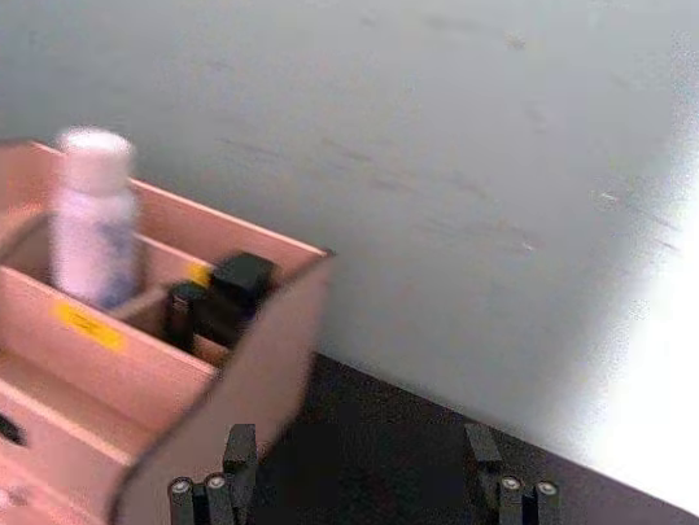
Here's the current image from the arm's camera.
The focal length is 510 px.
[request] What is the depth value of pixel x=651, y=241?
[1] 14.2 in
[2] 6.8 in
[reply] [1] 14.2 in
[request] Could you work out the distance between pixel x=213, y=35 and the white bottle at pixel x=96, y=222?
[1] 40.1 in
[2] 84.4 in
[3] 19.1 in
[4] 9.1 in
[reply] [4] 9.1 in
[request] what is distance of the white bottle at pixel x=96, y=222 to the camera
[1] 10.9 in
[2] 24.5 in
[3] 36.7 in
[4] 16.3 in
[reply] [1] 10.9 in
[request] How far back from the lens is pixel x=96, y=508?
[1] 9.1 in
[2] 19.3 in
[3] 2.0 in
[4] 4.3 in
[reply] [1] 9.1 in
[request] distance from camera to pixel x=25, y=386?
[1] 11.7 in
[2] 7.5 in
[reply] [1] 11.7 in
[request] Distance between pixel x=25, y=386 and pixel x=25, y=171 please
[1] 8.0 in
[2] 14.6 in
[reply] [1] 8.0 in
